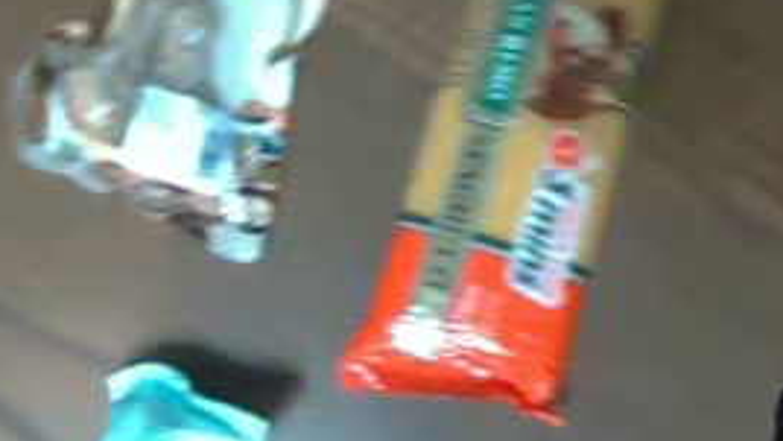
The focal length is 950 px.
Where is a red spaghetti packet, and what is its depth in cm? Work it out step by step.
Pixel: (466, 337)
Edge pixels: (450, 67), (625, 113)
Apparent size = √((625 - 450)² + (113 - 67)²) = 181 px
Actual size ≈ 8.0 cm
Depth = focal length · actual size / apparent size = 950 · 8.0 / 181 = 42.0 cm
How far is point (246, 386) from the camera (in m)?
0.432
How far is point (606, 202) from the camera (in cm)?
42.1
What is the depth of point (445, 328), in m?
0.401
